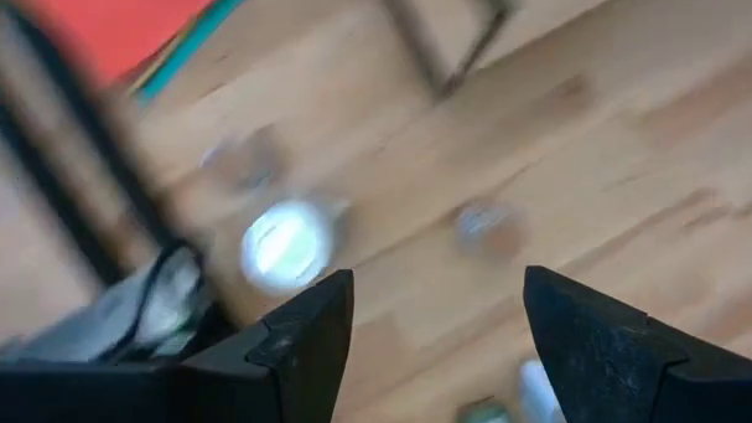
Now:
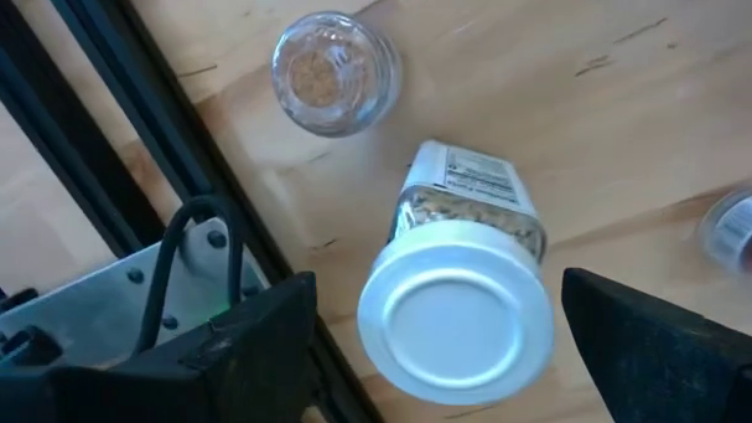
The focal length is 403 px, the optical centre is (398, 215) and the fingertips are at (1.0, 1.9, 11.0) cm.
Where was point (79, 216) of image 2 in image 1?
[64, 275]
